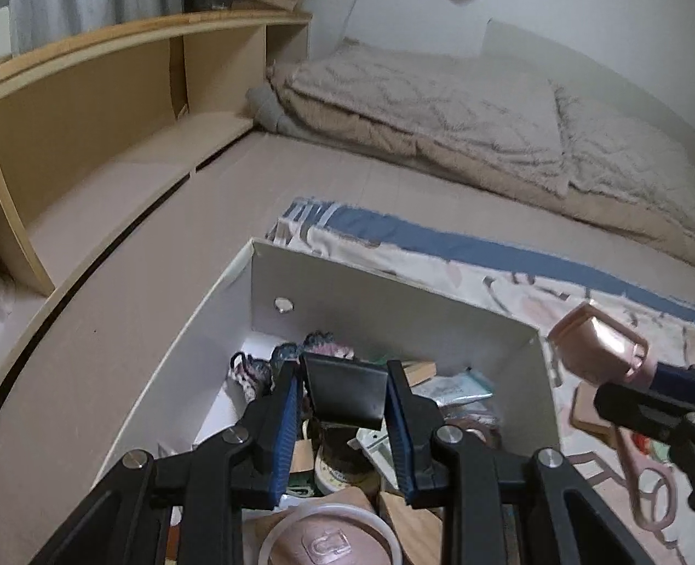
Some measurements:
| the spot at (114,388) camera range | 26.5 centimetres |
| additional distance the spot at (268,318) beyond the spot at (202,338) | 10.4 centimetres |
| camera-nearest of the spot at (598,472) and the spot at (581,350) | the spot at (581,350) |
